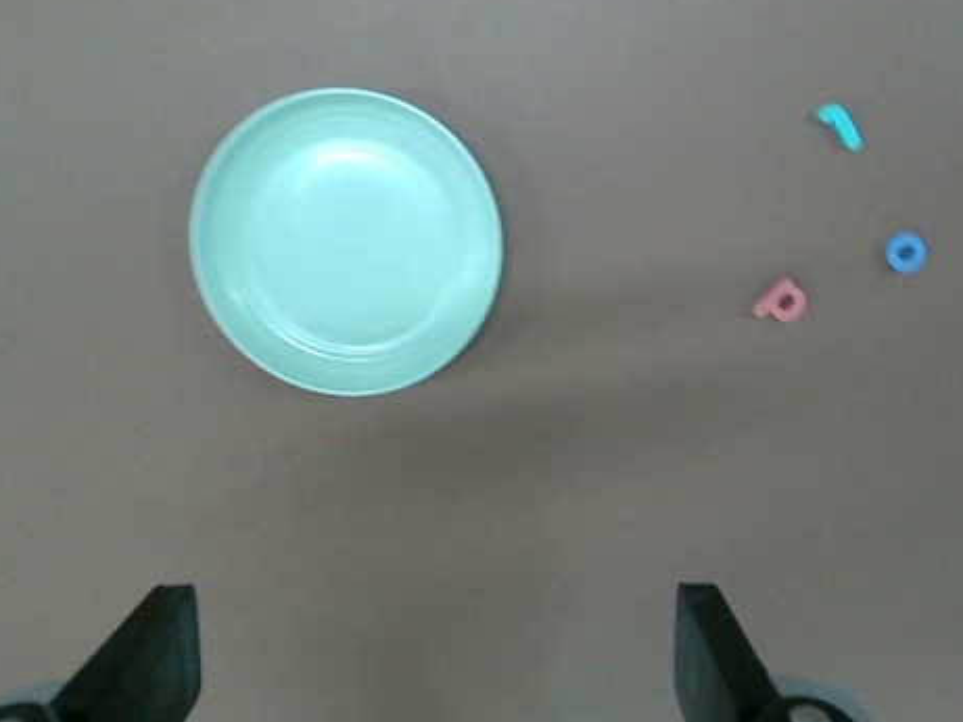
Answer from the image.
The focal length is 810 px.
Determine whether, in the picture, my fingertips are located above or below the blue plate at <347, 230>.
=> below
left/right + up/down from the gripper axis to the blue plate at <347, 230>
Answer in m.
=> left: 0.085, then up: 0.073
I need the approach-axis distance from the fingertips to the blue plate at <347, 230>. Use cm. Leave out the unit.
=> 37.9
